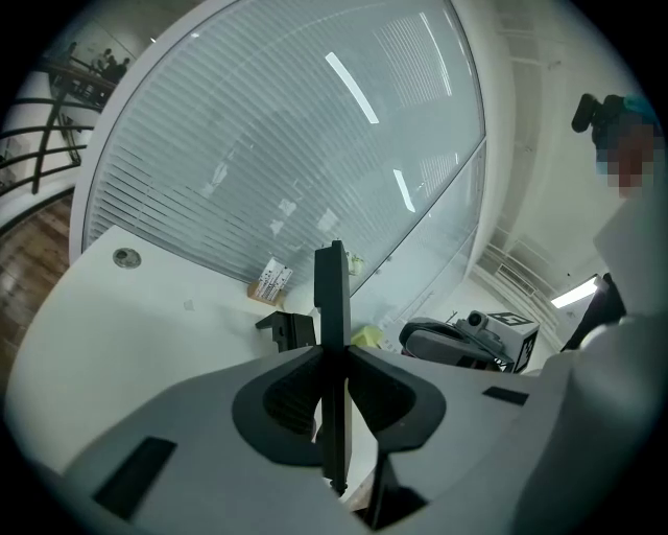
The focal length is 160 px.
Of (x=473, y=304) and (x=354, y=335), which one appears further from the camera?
(x=473, y=304)

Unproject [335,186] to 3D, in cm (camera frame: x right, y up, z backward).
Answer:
(0.6, 26.3, -46.8)

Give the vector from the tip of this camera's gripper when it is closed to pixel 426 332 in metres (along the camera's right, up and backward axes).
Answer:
(0.078, -0.006, -0.018)

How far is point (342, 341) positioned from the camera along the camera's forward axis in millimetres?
101

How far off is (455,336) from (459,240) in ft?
5.588

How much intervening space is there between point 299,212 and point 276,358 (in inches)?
17.64

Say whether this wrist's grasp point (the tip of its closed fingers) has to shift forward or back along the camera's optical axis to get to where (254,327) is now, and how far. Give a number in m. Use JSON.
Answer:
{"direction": "forward", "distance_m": 0.251}

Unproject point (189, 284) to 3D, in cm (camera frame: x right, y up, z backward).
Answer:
(-34.0, -3.7, -29.5)

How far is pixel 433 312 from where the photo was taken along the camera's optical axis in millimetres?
3052

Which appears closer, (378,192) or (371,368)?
(371,368)

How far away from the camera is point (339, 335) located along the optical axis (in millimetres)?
102

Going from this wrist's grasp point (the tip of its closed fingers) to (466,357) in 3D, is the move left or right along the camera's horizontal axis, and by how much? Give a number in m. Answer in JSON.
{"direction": "right", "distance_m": 0.114}

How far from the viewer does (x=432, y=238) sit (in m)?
0.984

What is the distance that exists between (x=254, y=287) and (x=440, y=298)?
3.064 meters

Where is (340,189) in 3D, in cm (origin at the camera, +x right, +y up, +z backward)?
(2.3, 25.9, -48.3)

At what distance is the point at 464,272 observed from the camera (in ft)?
8.362

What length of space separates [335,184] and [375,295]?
2.448 feet

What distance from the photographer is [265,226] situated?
0.433 m

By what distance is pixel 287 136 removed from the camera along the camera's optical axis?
1.038 feet

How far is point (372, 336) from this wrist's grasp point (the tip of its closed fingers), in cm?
114.0

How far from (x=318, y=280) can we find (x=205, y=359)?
0.917ft

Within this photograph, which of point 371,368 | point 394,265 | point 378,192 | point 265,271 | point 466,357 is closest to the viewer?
point 371,368

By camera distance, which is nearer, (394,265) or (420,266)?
(394,265)

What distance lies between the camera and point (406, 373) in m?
0.062

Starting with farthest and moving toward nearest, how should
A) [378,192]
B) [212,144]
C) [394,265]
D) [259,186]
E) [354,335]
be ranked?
[354,335], [394,265], [378,192], [259,186], [212,144]

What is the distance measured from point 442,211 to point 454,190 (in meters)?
0.168

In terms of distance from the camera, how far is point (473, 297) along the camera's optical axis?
2.811 metres
